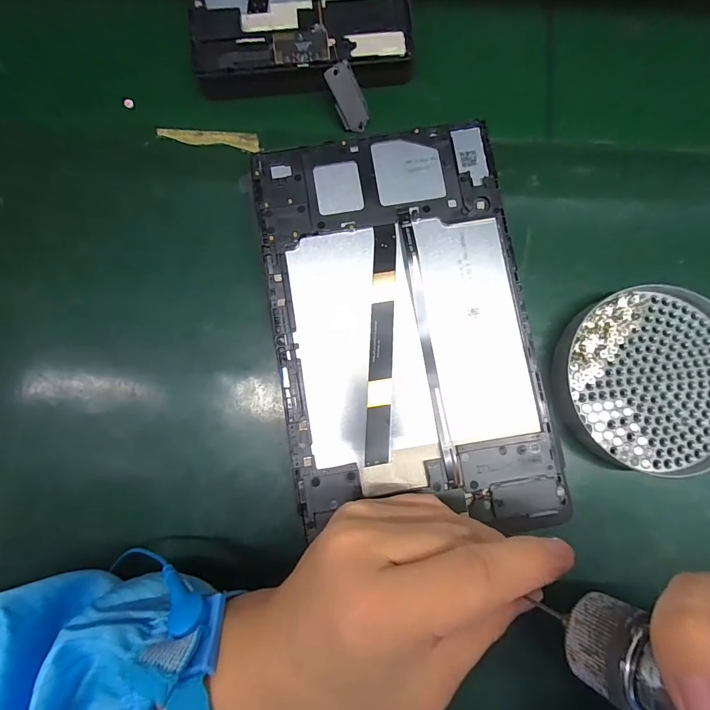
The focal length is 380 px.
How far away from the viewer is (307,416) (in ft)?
0.727

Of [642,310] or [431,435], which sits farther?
[642,310]

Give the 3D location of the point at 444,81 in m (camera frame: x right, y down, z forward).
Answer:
(0.068, -0.209, 0.294)

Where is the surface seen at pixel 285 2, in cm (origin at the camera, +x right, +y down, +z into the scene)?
(-4.6, -23.7, 25.8)

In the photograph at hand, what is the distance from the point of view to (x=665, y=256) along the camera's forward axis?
259 mm

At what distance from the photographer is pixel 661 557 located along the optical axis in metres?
0.234

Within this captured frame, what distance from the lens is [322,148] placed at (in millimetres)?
238

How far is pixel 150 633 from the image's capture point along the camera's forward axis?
162 millimetres

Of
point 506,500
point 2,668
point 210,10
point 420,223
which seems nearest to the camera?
point 2,668

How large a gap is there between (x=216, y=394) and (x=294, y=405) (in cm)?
6.2

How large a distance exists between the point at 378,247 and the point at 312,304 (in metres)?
0.053

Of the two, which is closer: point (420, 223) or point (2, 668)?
point (2, 668)

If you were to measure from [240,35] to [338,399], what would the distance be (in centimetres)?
25.0

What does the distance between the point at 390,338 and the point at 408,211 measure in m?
0.079

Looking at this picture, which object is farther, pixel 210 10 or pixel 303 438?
pixel 210 10

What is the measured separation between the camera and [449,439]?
21.7 centimetres

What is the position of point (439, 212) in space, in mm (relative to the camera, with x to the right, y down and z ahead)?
(52, -87, 235)

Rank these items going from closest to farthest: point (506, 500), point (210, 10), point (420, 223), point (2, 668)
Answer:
point (2, 668) → point (506, 500) → point (420, 223) → point (210, 10)

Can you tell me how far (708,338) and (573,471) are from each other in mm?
121

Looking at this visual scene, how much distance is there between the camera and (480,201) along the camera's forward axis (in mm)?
233

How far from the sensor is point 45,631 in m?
0.163

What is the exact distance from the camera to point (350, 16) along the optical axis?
256 mm

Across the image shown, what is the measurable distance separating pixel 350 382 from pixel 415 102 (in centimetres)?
21.3
